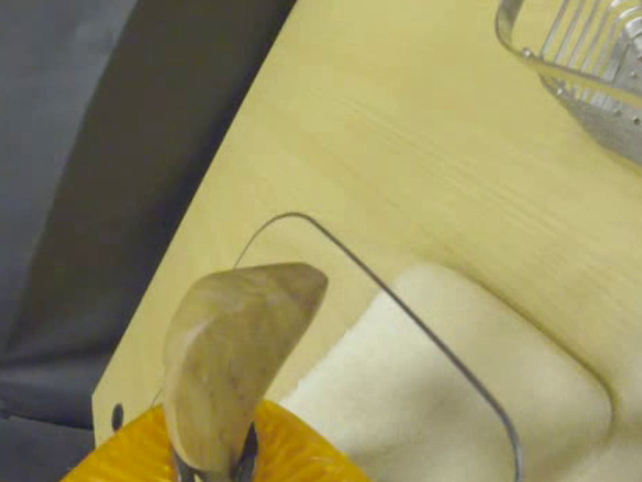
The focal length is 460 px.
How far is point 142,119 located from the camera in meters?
0.51

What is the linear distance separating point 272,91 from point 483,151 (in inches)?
12.22

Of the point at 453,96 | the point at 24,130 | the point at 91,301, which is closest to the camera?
the point at 453,96

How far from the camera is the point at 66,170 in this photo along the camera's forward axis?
0.51 metres

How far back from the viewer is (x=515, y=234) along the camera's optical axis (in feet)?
0.82

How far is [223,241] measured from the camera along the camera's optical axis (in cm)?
51.1

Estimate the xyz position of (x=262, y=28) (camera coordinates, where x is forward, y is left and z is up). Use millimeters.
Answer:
(494, 56, 288)

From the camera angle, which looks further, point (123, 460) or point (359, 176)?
point (359, 176)

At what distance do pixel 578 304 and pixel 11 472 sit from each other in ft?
3.55

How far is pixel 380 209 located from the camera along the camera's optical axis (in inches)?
13.29

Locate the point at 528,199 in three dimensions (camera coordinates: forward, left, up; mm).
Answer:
(248, -123, 25)

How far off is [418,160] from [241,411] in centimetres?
26.2

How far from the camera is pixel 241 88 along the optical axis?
0.54m

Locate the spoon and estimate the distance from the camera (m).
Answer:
(230, 355), 0.096 m

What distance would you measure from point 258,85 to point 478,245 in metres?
0.39

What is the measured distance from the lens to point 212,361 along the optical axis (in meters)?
0.09

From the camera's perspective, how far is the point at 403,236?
12.40 inches

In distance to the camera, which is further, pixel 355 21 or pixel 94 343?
pixel 94 343
